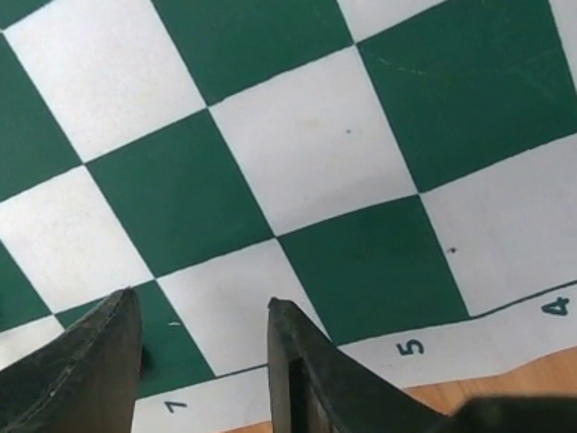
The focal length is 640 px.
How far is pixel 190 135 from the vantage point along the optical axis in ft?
0.501

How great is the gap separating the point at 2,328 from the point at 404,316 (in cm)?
12.1

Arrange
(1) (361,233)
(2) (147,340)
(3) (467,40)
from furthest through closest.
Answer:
(2) (147,340)
(1) (361,233)
(3) (467,40)

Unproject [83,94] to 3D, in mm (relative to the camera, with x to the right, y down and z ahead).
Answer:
(-50, -30, 151)

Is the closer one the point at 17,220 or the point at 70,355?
the point at 70,355

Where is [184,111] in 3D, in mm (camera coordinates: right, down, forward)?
(-25, -25, 150)

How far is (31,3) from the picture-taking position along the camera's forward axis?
143mm

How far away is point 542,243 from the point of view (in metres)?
0.155

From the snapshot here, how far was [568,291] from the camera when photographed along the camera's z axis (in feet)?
0.524

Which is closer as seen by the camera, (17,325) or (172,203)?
(172,203)

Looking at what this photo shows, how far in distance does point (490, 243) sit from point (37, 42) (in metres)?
0.118

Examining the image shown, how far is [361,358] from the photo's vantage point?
7.00 inches

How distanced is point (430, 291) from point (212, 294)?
57 millimetres

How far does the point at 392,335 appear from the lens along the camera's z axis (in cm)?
17.2

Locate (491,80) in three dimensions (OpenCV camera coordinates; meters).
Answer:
(0.042, -0.028, 0.139)

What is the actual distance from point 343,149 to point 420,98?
0.020 meters

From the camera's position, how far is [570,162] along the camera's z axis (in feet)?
0.476

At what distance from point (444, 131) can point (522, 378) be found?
2.92 inches

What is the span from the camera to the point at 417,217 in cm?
15.5

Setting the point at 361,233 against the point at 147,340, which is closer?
the point at 361,233

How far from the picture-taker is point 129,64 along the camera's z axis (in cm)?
14.7

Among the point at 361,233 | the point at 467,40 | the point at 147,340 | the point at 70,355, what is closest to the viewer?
the point at 70,355

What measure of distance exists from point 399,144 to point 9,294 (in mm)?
121
